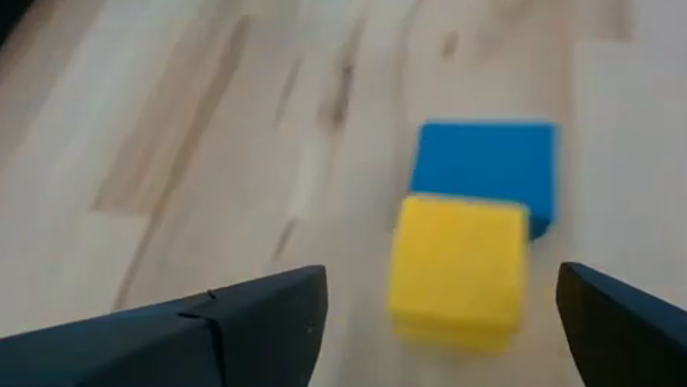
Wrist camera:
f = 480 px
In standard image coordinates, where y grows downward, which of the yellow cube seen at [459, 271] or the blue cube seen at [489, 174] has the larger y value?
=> The yellow cube
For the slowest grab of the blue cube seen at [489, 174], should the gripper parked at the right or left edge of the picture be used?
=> Left
